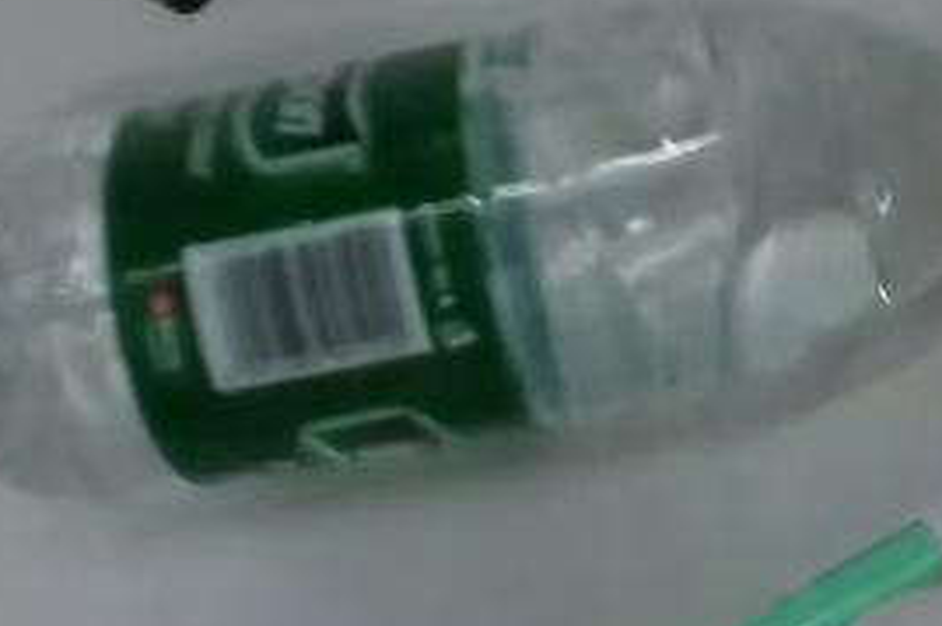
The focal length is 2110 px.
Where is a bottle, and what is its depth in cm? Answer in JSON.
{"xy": [632, 215], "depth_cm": 29.2}
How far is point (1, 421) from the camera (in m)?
0.303
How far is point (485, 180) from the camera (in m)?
0.290
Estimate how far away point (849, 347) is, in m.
0.314
